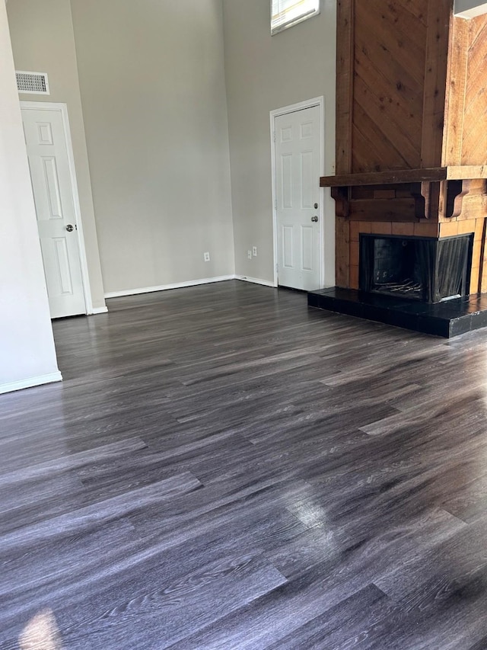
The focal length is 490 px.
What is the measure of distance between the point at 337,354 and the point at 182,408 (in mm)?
1342

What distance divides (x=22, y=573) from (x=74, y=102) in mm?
4802

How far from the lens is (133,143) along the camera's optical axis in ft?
20.1

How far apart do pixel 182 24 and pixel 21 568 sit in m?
6.51

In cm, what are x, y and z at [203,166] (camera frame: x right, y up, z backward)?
(-55, 219, -674)

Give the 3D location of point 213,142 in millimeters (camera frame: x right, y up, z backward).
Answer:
(-417, 2536, -6754)

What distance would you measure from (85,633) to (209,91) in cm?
657

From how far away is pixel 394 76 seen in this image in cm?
429

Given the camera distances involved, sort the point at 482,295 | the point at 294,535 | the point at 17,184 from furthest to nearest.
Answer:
the point at 482,295 → the point at 17,184 → the point at 294,535

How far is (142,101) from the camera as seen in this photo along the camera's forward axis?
6.11 meters

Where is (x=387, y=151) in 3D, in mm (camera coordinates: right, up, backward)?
(1329, 1600, -4484)

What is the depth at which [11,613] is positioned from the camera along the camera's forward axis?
1.52 metres

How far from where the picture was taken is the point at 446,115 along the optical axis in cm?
391

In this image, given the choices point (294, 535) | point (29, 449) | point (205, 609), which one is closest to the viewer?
point (205, 609)

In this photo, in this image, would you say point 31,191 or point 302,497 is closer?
point 302,497

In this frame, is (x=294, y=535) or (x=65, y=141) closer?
(x=294, y=535)

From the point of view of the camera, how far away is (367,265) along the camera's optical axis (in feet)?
16.4

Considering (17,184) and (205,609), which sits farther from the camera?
(17,184)

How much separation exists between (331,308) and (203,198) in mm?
2850

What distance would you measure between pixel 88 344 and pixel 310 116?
11.1 feet

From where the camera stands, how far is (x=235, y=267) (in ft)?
23.9

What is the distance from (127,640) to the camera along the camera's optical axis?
1409mm

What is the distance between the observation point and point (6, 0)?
4.57m
